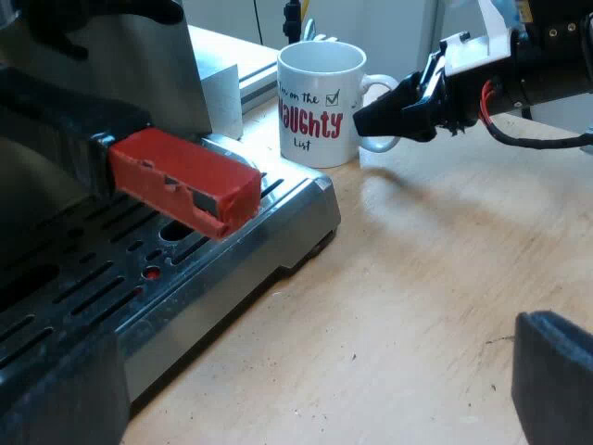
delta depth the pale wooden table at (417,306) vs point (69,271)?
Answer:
55 millimetres
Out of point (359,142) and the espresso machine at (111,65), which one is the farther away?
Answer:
point (359,142)
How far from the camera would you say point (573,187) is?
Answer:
518 millimetres
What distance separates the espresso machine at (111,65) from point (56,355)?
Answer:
304 millimetres
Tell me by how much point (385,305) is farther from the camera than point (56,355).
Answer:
291 millimetres
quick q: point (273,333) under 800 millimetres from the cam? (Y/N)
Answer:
Y
